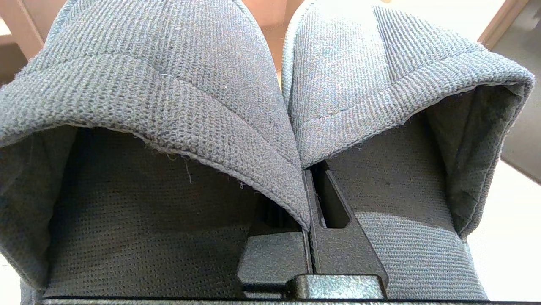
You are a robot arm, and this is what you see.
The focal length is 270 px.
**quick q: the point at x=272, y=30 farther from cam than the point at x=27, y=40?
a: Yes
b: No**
a: Yes

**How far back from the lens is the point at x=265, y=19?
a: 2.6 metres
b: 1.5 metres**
b: 1.5 metres

